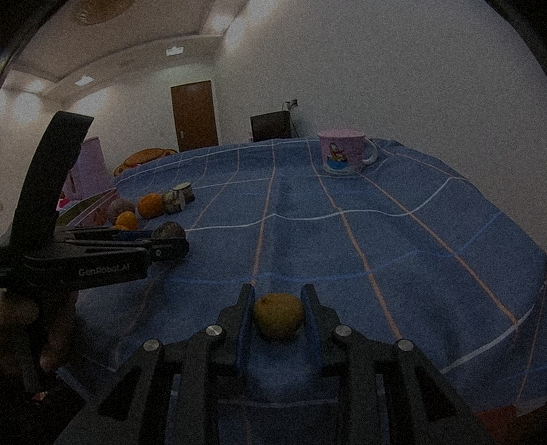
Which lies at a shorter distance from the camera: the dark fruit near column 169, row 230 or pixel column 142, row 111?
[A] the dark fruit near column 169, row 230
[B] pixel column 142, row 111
A
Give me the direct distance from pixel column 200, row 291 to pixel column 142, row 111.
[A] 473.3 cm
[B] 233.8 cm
A
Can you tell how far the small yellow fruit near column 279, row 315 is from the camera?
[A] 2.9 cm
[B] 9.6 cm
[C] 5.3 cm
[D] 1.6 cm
B
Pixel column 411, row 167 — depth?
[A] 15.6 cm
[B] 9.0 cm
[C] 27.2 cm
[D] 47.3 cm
C
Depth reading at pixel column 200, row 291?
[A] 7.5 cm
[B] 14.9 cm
B
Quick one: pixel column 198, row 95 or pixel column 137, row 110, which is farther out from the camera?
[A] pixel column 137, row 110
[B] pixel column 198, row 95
B
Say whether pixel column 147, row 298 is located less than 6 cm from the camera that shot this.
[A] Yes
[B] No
B
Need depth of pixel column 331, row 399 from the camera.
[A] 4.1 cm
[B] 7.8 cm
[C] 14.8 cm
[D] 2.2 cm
B
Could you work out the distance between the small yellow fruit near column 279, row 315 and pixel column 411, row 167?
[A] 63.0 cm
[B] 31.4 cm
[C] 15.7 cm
B
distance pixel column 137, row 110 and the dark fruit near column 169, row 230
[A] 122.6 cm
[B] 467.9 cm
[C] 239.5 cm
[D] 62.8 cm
B
